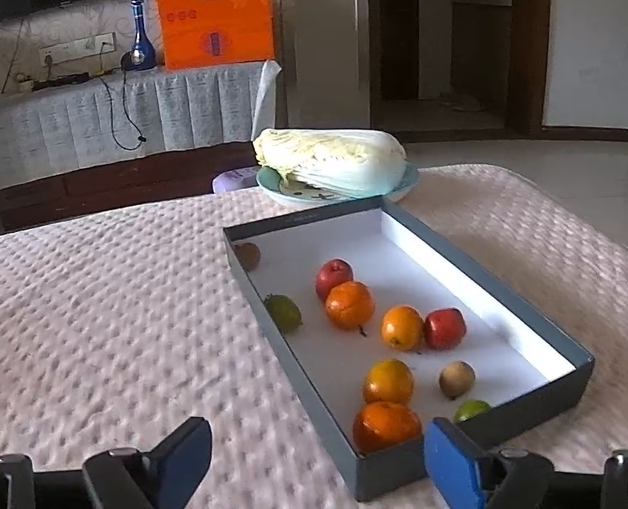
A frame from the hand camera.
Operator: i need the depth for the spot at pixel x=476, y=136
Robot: 267.9cm.
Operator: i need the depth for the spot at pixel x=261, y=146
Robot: 66.6cm.
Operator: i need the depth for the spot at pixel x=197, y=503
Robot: 25.8cm.
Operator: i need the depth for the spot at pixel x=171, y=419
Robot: 31.9cm.
